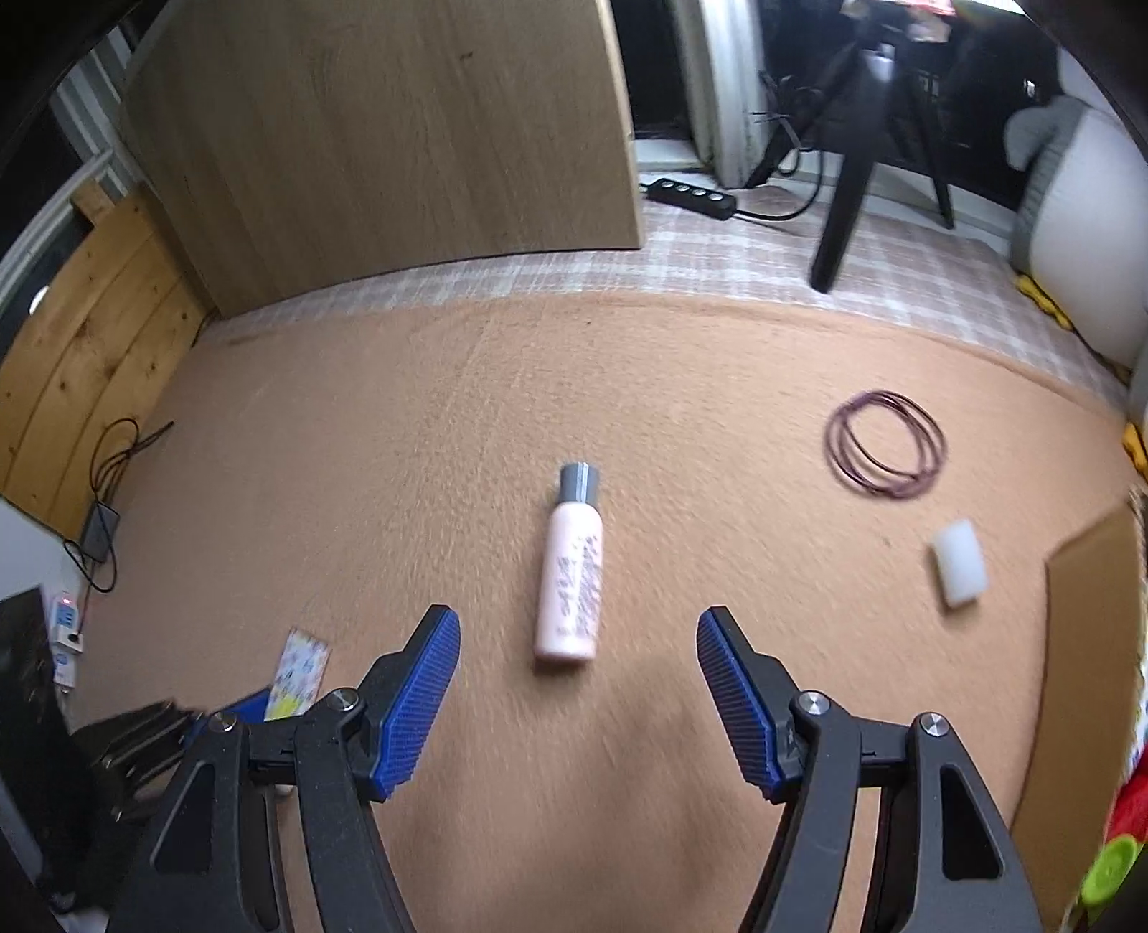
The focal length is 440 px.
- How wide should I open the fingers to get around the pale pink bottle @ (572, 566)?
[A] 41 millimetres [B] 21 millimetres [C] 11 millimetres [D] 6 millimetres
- [B]
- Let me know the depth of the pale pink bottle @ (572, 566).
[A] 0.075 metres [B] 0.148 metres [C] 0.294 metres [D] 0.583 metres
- [B]
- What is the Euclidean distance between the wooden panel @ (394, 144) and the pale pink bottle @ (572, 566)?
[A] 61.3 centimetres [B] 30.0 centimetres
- [B]
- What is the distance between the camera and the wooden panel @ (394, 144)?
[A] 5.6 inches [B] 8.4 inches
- [B]
